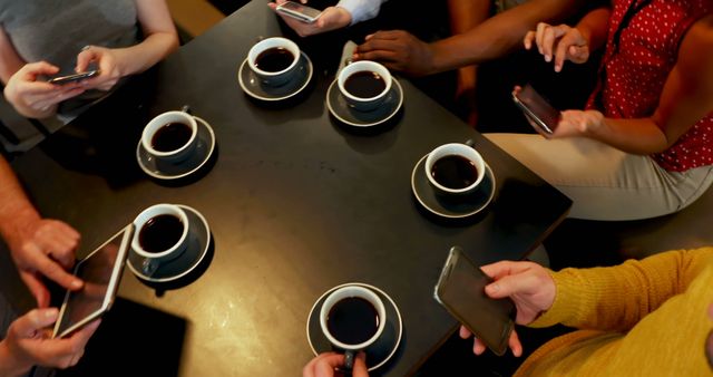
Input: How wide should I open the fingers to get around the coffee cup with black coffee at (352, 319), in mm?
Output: Around 96 millimeters, I'd say.
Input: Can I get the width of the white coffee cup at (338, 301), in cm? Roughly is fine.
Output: That'd be about 10 centimeters.
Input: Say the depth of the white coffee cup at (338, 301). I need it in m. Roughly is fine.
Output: Roughly 1.14 meters from the viewpoint.
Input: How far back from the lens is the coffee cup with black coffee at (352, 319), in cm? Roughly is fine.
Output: Close to 113 centimeters.
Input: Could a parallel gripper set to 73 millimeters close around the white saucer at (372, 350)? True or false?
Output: false
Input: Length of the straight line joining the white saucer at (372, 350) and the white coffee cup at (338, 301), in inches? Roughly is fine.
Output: I get 4 inches.
